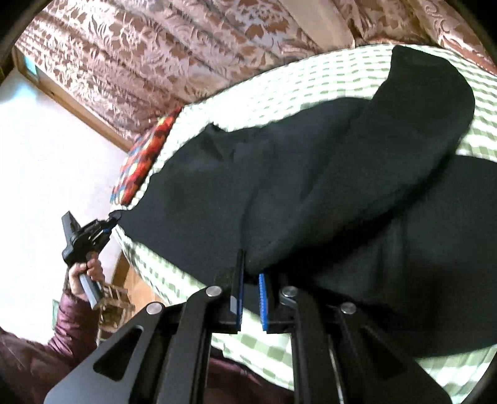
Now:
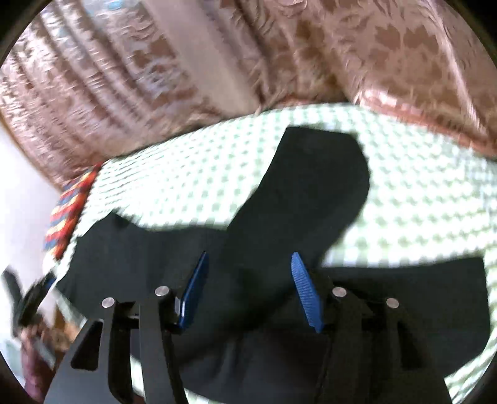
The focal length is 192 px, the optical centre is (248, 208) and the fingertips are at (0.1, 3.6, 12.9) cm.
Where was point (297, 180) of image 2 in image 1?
[415, 88]
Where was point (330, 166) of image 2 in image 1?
[438, 82]
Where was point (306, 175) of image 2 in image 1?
[421, 86]
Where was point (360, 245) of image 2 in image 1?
[480, 147]
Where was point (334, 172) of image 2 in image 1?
[443, 87]
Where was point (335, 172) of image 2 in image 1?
[444, 87]
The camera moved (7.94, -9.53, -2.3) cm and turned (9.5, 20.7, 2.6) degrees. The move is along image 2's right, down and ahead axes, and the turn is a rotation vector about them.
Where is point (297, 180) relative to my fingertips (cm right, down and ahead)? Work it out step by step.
Same point in image 1: (415, 88)
Lens distortion: too large to triangulate
Depth ≈ 25.3 cm
Right of the camera ≈ 6.8 cm
Down from the camera ≈ -3.9 cm
From the fingertips = (right, down, depth) - fingertips = (6.8, -3.9, 25.3) - (0.1, 3.6, 12.9) = (6.7, -7.5, 12.4) cm
Would closing now pinch that exact spot? no
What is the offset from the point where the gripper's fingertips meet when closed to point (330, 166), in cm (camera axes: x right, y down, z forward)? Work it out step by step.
Same point in image 1: (438, 82)
Lens distortion: too large to triangulate
Depth ≈ 24.8 cm
Right of the camera ≈ 11.7 cm
Down from the camera ≈ -6.0 cm
From the fingertips = (right, down, depth) - fingertips = (11.7, -6.0, 24.8) - (0.1, 3.6, 12.9) = (11.6, -9.6, 11.9) cm
Would closing now pinch that exact spot? no
